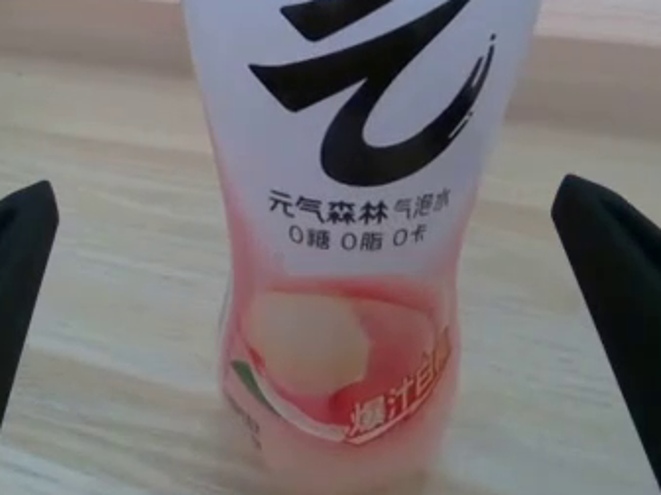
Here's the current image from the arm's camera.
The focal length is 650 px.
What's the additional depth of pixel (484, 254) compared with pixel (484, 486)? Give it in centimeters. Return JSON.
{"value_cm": 8.1}
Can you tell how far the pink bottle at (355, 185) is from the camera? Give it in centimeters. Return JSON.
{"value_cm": 11.7}
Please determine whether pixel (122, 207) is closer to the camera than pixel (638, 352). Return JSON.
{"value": false}
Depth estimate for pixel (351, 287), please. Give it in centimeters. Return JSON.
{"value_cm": 13.8}
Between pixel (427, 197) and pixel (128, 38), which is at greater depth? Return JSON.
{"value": "pixel (128, 38)"}
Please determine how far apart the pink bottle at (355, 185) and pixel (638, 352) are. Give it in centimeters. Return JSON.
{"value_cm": 5.2}
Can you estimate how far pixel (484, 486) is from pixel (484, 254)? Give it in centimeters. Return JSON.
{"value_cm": 10.9}
